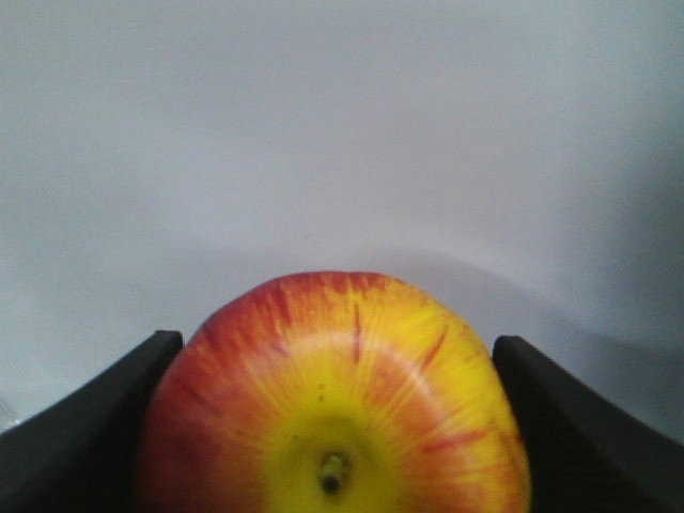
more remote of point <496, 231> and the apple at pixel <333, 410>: Point <496, 231>
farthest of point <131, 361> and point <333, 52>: Point <333, 52>
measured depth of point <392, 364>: 0.089 metres
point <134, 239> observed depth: 0.168 metres
